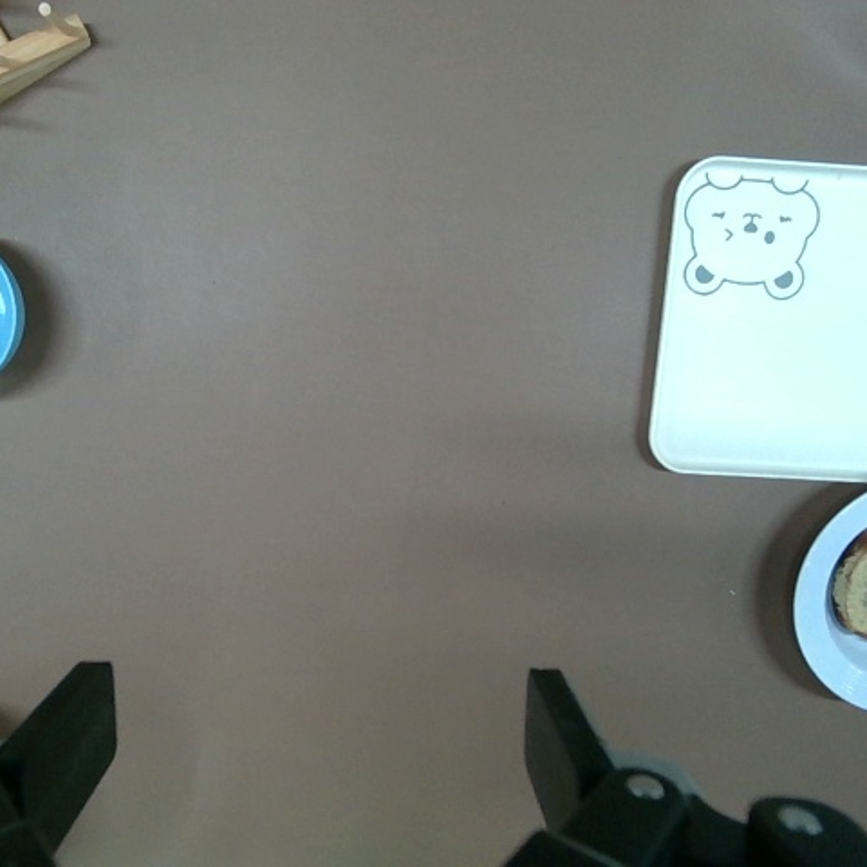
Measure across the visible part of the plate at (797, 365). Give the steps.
Real size ≈ 26.8 cm
Opposite edges: (792, 477), (809, 163)
Apparent size = sqrt((809 - 792)^2 + (477 - 163)^2) = 314 px
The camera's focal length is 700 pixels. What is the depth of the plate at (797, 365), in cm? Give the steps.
Distance from the camera = focal length * real size / apparent size = 700 * 26.8 / 314 = 59.7 cm
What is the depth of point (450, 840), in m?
0.67
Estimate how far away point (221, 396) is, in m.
0.61
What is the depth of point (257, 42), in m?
0.57
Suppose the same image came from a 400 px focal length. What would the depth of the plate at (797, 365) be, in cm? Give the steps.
Distance from the camera = focal length * real size / apparent size = 400 * 26.8 / 314 = 34.1 cm
